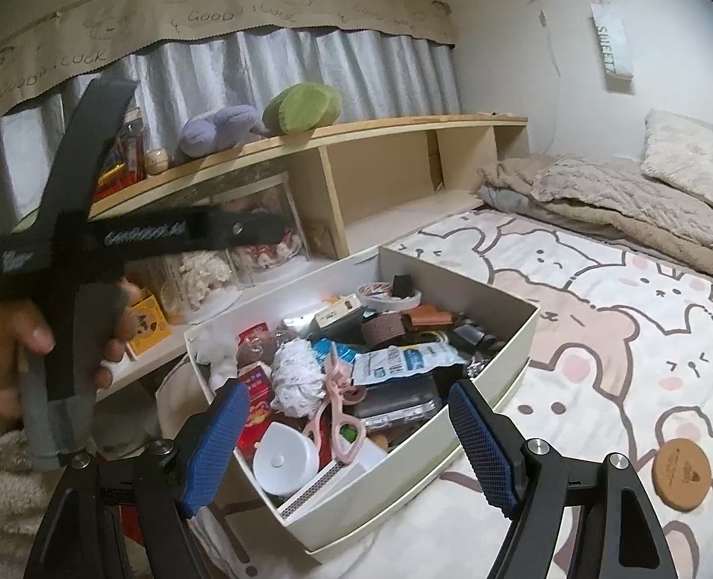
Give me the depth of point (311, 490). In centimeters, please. 17.3 centimeters.
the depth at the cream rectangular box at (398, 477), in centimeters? Maybe 19.5 centimeters.
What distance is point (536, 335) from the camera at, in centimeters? Around 41.8 centimeters.
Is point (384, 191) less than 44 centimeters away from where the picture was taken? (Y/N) N
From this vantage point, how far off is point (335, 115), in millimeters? Looks like 559 millimeters.
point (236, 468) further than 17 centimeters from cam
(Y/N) Y
